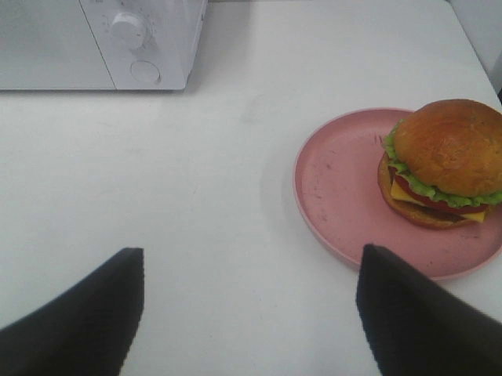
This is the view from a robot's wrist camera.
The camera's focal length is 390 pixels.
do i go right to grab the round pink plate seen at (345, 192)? Yes.
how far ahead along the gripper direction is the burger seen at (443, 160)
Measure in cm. Approximately 20.8 cm.
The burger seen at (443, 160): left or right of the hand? Should be right.
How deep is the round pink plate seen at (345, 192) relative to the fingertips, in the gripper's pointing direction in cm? The round pink plate seen at (345, 192) is 27.5 cm ahead.
